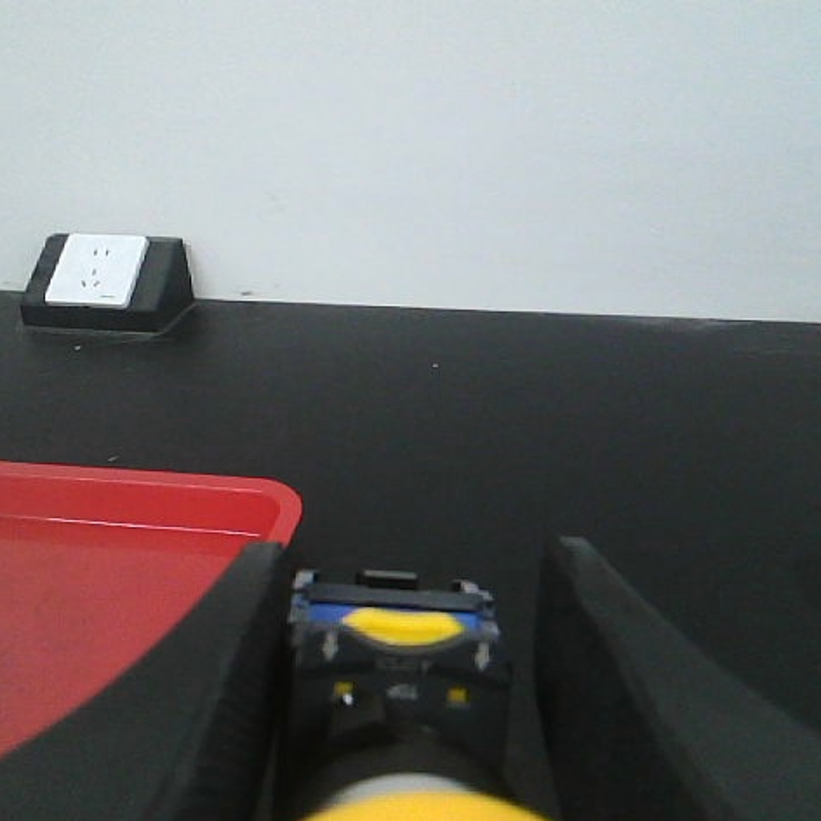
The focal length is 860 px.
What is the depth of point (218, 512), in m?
0.560
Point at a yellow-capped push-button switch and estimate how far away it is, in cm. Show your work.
Pixel: (392, 627)
Edges: (345, 623), (461, 631)
Span in pixels = sqrt((461 - 345)**2 + (631 - 623)**2) = 116 px
True span ~ 1.3 cm
Depth = focal length * true span / span in pixels = 860 * 1.3 / 116 = 9.6 cm
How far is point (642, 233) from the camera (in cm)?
81.1
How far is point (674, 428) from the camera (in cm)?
66.5
